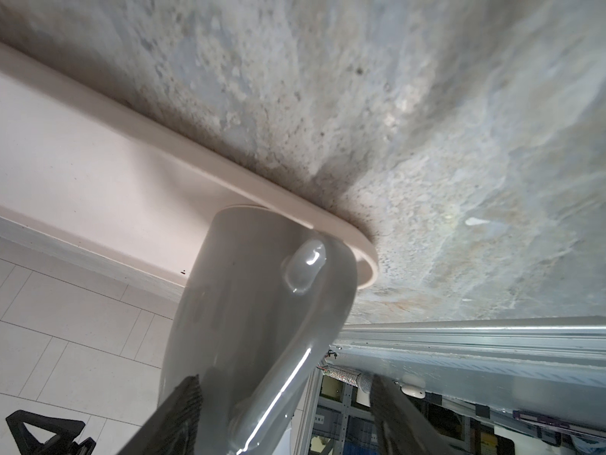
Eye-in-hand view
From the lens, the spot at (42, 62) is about 3 in away.
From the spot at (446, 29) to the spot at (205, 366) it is 5 in.
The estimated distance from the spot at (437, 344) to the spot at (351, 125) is 10 in.
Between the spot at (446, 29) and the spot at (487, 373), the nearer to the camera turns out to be the spot at (446, 29).
